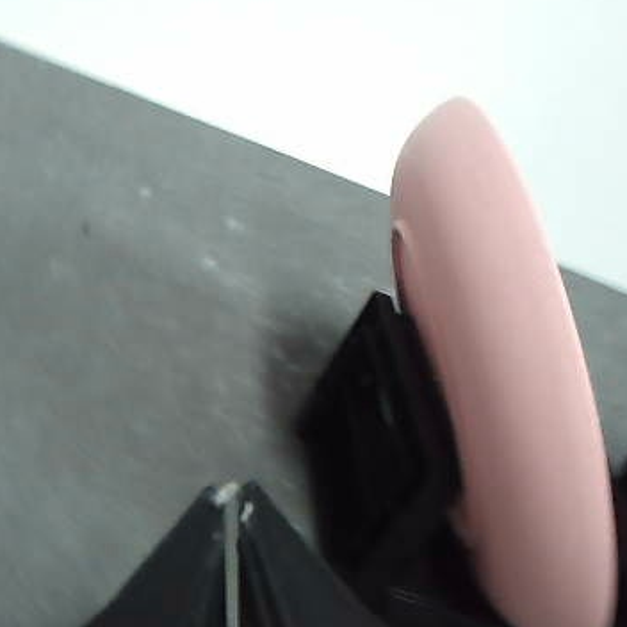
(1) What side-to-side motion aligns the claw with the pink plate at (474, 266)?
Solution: With respect to the gripper tips, the lateral displacement of the pink plate at (474, 266) is 0.067 metres right.
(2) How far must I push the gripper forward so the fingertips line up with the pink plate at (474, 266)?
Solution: Measured along the approach axis, the fingertips are short of the pink plate at (474, 266) by 0.114 metres.
